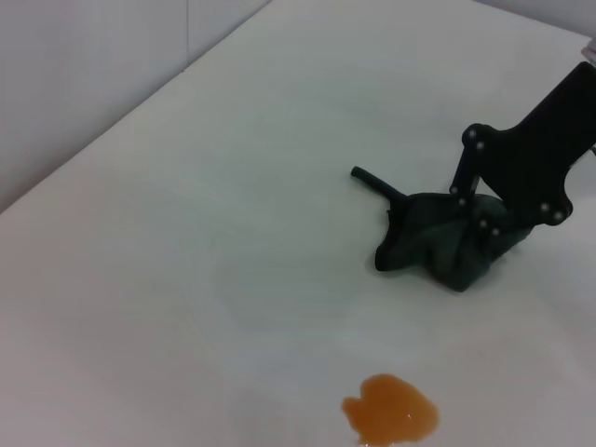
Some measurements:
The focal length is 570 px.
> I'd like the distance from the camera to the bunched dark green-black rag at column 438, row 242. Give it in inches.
Around 16.1in.
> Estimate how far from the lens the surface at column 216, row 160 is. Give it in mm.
Around 488mm.
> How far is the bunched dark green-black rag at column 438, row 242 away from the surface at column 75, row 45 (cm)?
Around 30.9cm.
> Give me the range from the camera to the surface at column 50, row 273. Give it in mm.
Around 387mm.
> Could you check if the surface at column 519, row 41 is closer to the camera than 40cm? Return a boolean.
False
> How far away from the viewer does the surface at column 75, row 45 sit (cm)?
Around 43.6cm.
